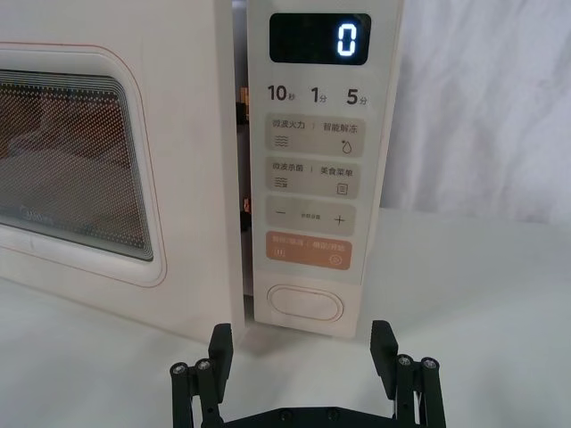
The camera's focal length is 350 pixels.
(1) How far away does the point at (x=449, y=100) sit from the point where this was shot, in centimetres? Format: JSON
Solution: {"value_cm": 51.8}
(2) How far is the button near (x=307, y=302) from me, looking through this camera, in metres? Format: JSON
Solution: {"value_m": 0.261}
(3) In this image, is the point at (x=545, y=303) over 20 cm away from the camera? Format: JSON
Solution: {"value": true}
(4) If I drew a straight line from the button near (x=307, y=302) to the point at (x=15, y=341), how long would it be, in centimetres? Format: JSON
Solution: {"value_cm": 23.4}
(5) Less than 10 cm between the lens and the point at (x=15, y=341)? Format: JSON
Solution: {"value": false}
